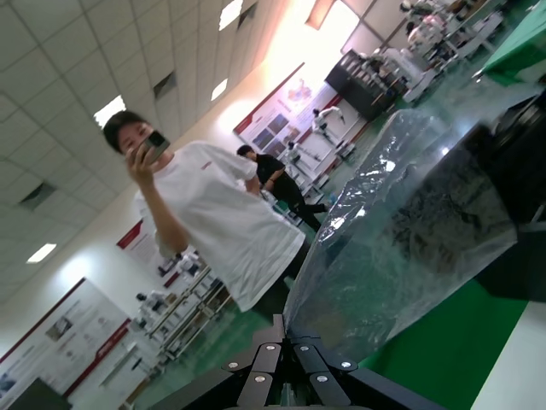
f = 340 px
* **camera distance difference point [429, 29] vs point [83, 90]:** 4.1 feet
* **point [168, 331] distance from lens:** 23.5 feet
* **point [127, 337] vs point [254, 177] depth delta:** 20.4 feet
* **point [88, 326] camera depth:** 25.1 feet
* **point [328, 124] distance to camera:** 29.4 feet
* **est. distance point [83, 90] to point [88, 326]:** 18.6 feet
